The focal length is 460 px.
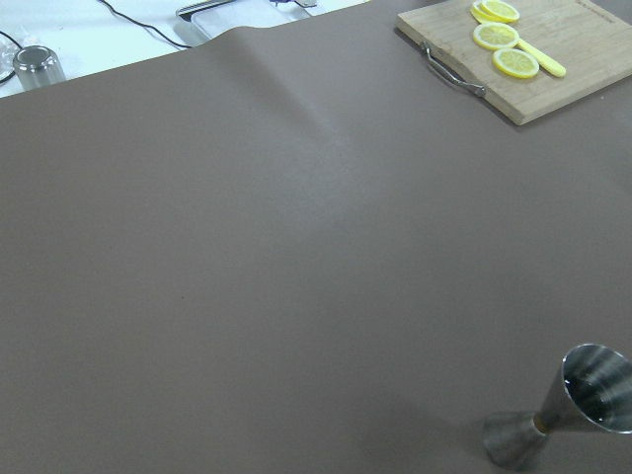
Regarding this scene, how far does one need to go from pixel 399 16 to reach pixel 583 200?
0.35 metres

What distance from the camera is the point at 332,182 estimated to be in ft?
1.51

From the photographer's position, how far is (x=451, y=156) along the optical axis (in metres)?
0.50

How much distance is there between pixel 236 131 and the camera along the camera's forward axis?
0.49m

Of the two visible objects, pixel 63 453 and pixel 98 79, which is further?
pixel 98 79

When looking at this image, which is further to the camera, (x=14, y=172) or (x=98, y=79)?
(x=98, y=79)

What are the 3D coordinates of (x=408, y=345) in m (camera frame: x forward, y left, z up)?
(0.365, -0.073, -0.084)

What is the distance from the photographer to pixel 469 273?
41.2 cm

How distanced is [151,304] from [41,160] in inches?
7.90

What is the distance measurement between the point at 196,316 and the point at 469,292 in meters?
0.23

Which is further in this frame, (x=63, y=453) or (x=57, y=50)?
(x=57, y=50)

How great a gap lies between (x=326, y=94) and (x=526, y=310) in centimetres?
32.3

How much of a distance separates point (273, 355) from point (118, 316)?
12.4 centimetres

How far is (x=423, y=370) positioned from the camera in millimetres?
355

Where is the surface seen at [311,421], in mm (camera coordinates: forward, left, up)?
(324, 4, -128)

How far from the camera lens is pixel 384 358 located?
0.36 meters

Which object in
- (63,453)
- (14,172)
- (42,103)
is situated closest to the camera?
(63,453)

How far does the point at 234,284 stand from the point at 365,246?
123mm

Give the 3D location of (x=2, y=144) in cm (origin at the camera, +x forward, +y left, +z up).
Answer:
(44.8, 30.8, 9.3)

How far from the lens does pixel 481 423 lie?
335 mm

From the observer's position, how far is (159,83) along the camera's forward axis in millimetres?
525

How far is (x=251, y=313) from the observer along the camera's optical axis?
368 mm

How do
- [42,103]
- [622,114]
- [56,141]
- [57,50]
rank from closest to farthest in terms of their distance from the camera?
[56,141], [42,103], [622,114], [57,50]
